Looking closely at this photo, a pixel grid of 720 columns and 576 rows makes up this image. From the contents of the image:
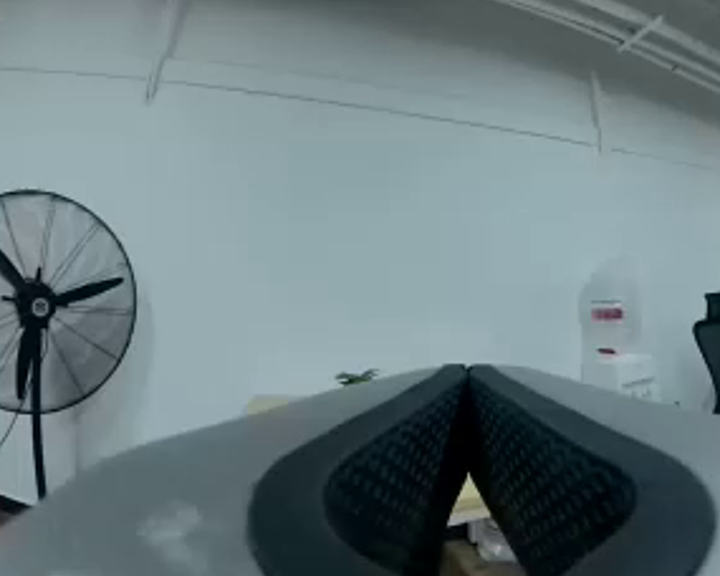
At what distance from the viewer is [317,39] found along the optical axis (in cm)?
176.0

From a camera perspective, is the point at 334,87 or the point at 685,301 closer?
the point at 334,87

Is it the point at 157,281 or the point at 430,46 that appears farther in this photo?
the point at 430,46

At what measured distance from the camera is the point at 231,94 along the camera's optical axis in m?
1.698

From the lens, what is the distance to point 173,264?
164.8 cm

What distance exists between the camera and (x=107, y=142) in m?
1.616

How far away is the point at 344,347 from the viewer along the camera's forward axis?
5.663ft

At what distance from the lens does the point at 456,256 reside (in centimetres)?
179.8

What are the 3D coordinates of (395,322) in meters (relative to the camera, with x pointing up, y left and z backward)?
(-0.155, -0.154, -1.754)

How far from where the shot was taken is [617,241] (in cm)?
192.8

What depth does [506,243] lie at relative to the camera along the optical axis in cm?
183.5

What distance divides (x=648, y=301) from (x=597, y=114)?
126.3 centimetres

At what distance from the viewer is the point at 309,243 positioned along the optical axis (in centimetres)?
172.0

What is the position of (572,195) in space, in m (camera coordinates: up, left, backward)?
(0.487, -1.198, -1.901)

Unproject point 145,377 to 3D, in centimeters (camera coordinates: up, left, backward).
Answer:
(-39.8, 89.5, -161.9)

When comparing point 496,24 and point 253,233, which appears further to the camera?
point 496,24

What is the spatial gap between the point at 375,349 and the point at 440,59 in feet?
5.205

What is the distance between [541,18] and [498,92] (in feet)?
2.678

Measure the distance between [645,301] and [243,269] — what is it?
2203 mm

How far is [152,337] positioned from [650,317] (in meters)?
2.596

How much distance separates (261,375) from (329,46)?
5.326 feet
